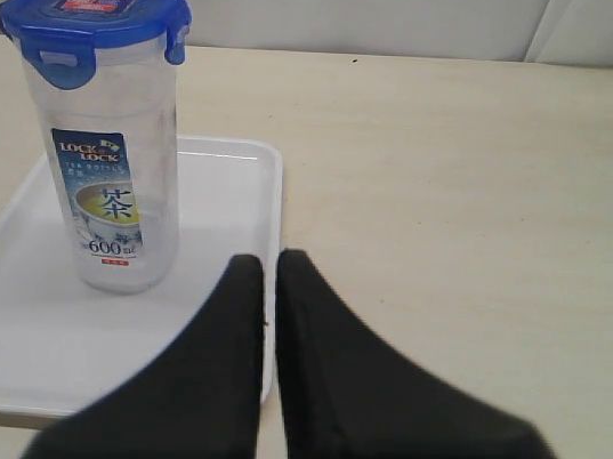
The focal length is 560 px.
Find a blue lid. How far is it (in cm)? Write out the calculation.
Location: (71, 16)
Edges: (21, 43), (187, 5)
Span in pixels = sqrt((187 - 21)**2 + (43 - 5)**2) = 170 px
Actual span ~ 8.2 cm
Depth = focal length * actual span / span in pixels = 560 * 8.2 / 170 = 27.0 cm
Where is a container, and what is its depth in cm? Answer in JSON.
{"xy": [99, 39], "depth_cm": 24.7}
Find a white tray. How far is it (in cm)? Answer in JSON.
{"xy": [23, 339], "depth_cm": 33.5}
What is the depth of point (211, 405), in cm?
6.1
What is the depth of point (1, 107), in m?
0.57
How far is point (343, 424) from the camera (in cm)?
5.6
